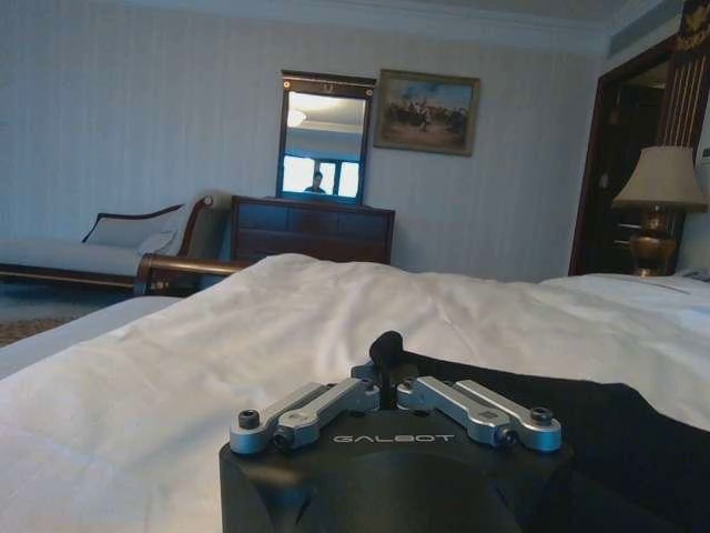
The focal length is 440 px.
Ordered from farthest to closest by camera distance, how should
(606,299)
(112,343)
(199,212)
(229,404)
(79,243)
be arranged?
(79,243)
(199,212)
(606,299)
(112,343)
(229,404)

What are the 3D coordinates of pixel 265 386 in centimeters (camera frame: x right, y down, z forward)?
(-8.9, 11.2, 42.8)

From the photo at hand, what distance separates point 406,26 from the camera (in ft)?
11.289

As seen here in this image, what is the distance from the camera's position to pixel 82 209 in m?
3.552

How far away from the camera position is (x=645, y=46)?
2.956 m

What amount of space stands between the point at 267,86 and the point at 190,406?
3.550 m

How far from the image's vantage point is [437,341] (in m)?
0.654

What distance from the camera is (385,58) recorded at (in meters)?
3.468

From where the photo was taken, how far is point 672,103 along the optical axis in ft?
8.585

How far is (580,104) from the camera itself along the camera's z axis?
3548 mm

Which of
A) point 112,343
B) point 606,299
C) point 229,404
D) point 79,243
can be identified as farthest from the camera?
point 79,243

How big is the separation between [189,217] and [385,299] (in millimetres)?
2267

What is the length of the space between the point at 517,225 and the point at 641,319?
2832mm

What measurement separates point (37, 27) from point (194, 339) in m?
4.176

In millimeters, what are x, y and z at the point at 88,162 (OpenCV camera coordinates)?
(-2172, -886, 3512)

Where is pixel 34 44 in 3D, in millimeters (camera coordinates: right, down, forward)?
(-2519, -1779, 3402)

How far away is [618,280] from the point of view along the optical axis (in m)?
1.375

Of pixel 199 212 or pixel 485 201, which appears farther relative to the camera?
pixel 485 201

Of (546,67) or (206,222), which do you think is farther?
(546,67)

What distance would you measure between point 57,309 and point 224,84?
2.059m

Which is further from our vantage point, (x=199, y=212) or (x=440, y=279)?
(x=199, y=212)

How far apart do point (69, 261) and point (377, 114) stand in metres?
2.470

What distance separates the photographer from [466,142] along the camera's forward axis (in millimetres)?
3557
